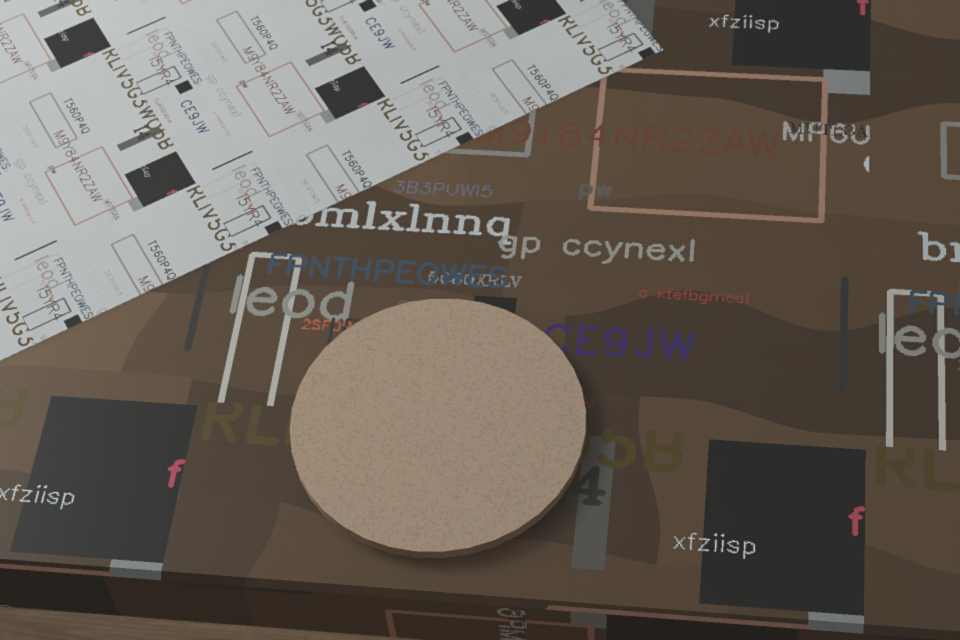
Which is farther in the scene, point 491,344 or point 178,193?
point 178,193

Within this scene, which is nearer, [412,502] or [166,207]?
[412,502]

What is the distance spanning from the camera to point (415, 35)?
717 millimetres

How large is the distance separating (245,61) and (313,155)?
4.9cm

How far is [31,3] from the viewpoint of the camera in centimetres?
73.6

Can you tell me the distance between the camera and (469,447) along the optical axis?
2.029 ft

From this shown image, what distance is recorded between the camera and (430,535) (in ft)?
1.977

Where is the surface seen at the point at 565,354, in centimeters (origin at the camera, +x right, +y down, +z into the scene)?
(2.6, 1.1, 64.0)

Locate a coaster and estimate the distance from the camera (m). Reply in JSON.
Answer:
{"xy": [438, 428], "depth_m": 0.623}

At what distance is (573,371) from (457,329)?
3.9 centimetres

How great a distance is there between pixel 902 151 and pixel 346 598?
0.232 meters

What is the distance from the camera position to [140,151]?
695mm

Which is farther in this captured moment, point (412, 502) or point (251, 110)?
point (251, 110)

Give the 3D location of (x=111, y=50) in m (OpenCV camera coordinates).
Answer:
(-0.127, -0.093, 0.721)

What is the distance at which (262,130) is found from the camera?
2.286 ft

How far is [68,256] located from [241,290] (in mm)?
59

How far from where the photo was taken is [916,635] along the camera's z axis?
1.910 feet

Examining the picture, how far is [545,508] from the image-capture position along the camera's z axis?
1.989ft
